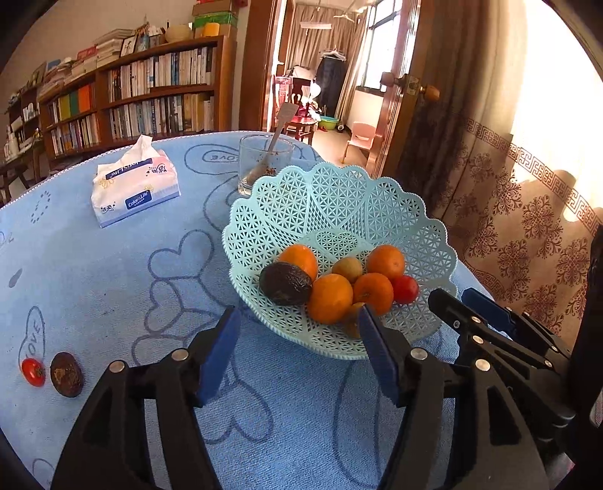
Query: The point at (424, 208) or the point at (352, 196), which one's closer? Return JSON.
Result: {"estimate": "point at (424, 208)"}
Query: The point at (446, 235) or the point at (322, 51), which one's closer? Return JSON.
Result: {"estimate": "point at (446, 235)"}
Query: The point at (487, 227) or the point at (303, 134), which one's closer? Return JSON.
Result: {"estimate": "point at (487, 227)"}
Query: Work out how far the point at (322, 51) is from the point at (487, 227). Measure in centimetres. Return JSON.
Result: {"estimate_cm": 470.3}
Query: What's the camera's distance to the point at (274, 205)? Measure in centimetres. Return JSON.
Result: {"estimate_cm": 24.7}
